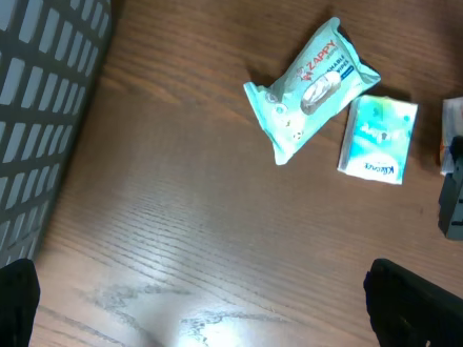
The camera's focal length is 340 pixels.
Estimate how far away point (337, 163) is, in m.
0.335
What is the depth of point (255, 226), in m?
0.344
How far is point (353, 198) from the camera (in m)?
0.335
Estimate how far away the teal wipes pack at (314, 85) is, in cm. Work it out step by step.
Real span ≈ 10.4 cm
Endpoints: (261, 126), (357, 53)
Apparent span = sqrt((357 - 261)^2 + (126 - 53)^2) = 121 px
Depth = focal length * real span / apparent span = 340 * 10.4 / 121 = 29.2 cm
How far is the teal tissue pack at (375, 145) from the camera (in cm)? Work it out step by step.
Real span ≈ 7.4 cm
Endpoints: (369, 179), (385, 98)
Apparent span = sqrt((385 - 369)^2 + (179 - 98)^2) = 83 px
Depth = focal length * real span / apparent span = 340 * 7.4 / 83 = 30.3 cm
